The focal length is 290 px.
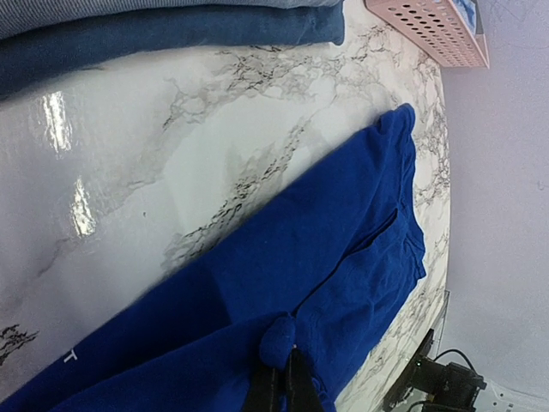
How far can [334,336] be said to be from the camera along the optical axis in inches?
7.94

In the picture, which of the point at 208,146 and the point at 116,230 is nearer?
the point at 116,230

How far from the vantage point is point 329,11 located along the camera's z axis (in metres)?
0.157

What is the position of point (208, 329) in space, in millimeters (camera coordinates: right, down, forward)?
(-35, 58, 133)

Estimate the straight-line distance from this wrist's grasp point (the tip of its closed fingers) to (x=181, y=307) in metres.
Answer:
0.059

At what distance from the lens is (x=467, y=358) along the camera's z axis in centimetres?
55.1

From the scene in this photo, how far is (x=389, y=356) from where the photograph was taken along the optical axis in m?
0.358

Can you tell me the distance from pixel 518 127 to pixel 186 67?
52.5cm

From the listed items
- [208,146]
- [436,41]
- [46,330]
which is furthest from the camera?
[436,41]

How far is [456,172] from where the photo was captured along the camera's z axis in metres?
0.468

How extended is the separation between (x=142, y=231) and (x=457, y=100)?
1.722 ft

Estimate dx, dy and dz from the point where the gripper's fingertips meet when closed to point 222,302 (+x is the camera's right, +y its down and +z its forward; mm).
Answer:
(-30, -8, 45)

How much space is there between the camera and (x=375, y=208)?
22.9 cm

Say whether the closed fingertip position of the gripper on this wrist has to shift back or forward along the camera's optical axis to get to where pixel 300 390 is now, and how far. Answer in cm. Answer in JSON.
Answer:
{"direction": "back", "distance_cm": 2.7}

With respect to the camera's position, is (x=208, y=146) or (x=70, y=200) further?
(x=208, y=146)

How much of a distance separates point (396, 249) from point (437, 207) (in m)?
0.209

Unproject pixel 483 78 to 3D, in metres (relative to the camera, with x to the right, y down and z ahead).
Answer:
(0.353, -0.231, 0.380)

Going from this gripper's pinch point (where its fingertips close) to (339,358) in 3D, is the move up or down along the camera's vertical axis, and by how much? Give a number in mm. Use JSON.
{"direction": "down", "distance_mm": 66}

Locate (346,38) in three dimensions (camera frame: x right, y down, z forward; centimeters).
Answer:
(5.5, -14.5, 20.8)

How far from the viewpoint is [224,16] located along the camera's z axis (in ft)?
0.367

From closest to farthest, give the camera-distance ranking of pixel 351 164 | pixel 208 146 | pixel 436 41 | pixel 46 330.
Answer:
1. pixel 46 330
2. pixel 208 146
3. pixel 351 164
4. pixel 436 41

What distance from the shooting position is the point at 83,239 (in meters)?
0.103

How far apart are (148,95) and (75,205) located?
2.30 inches

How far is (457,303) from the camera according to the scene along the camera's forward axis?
54.6 centimetres

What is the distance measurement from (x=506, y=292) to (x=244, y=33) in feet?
2.118

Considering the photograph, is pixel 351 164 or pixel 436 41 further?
pixel 436 41

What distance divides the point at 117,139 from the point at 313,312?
0.157 meters
